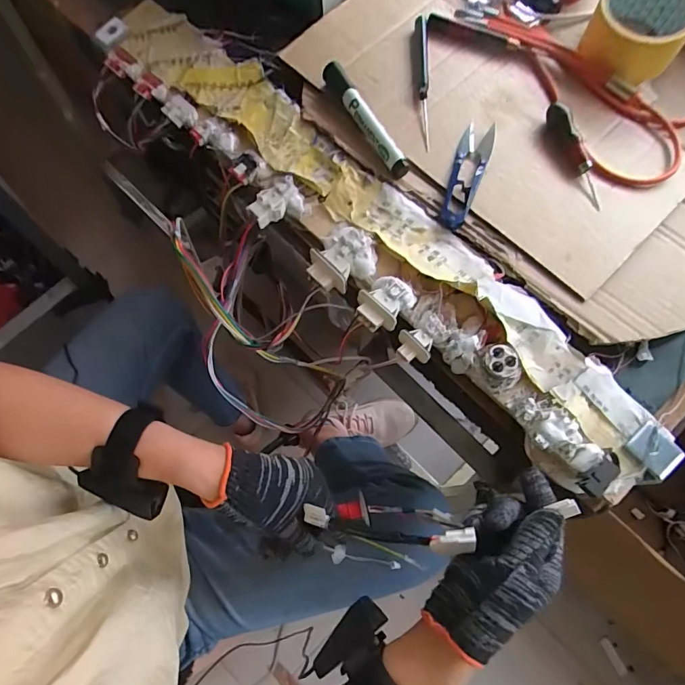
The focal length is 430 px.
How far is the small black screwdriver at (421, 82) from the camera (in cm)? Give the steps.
Opposite edges: (424, 13), (426, 152)
Actual size parallel to the image plane ≈ 13.6 cm
Size in the image = √((426 − 424)² + (152 − 13)²) = 139 px
Distance = focal length × actual size ÷ size in the image = 430 × 13.6 ÷ 139 = 42.1 cm
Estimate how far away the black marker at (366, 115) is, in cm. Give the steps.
Opposite edges: (324, 66), (404, 176)
Actual size parallel to the image plane ≈ 12.8 cm
Size in the image = √((404 − 324)² + (176 − 66)²) = 136 px
Distance = focal length × actual size ÷ size in the image = 430 × 12.8 ÷ 136 = 40.5 cm
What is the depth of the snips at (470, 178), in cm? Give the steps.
Opposite edges: (492, 124), (454, 232)
Actual size parallel to the image plane ≈ 10.5 cm
Size in the image = √((492 − 454)² + (232 − 124)²) = 114 px
Distance = focal length × actual size ÷ size in the image = 430 × 10.5 ÷ 114 = 39.6 cm
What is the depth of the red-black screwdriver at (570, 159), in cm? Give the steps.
Opposite edges: (552, 102), (598, 211)
Actual size parallel to the image plane ≈ 11.0 cm
Size in the image = √((598 − 552)² + (211 − 102)²) = 118 px
Distance = focal length × actual size ÷ size in the image = 430 × 11.0 ÷ 118 = 40.1 cm
